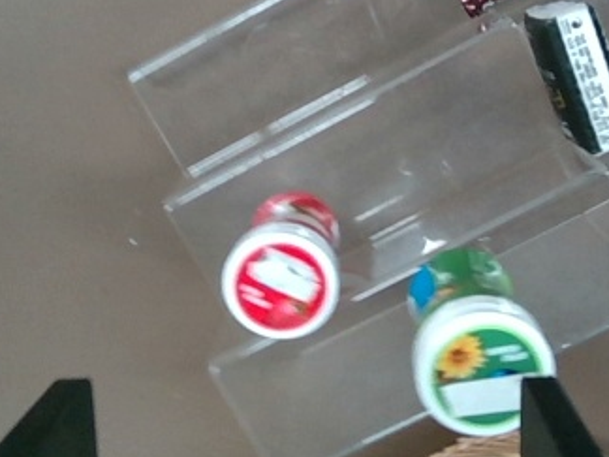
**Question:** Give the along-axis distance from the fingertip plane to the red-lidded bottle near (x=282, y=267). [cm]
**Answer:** Estimated 18.5 centimetres.

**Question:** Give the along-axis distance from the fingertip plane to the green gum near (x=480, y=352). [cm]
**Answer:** Estimated 12.4 centimetres.

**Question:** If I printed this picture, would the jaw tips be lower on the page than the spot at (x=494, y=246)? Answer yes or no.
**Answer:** Yes.

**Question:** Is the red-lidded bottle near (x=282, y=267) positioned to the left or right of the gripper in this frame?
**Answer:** I'd say left.

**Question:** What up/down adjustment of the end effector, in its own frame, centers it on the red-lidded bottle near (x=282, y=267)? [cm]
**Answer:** Move 3.4 centimetres down.

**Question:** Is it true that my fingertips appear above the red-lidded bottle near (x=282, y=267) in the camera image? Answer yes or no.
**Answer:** No.

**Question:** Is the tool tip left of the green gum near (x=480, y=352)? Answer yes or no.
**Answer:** Yes.

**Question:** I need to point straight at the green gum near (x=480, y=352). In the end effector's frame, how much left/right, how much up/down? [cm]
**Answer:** It's 5.8 centimetres right and 4.9 centimetres down.

